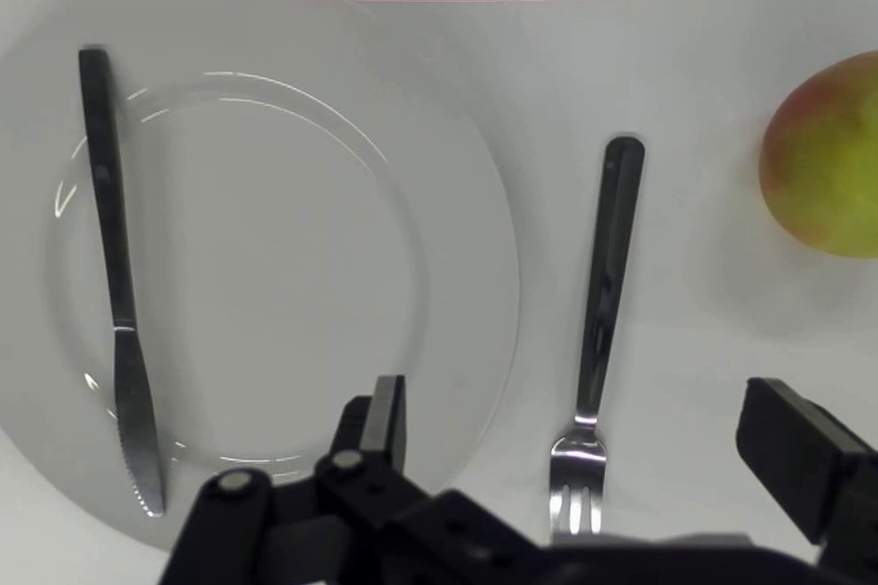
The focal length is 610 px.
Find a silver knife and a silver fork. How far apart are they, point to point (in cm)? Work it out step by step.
Silver knife: at (132, 387), depth ≈ 27.3 cm
Silver fork: at (579, 449), depth ≈ 27.6 cm
Gap in the image plane ≈ 20.1 cm
Depth gap = 27.6 - 27.3 = 0.3 cm
Distance = √(gap in the image plane² + depth gap²) = √(20.1² + 0.3²) = 20.1 cm
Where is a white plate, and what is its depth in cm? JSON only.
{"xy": [324, 252], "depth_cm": 26.8}
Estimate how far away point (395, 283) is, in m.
0.27
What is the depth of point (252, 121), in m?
0.26
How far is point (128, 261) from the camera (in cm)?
26.4
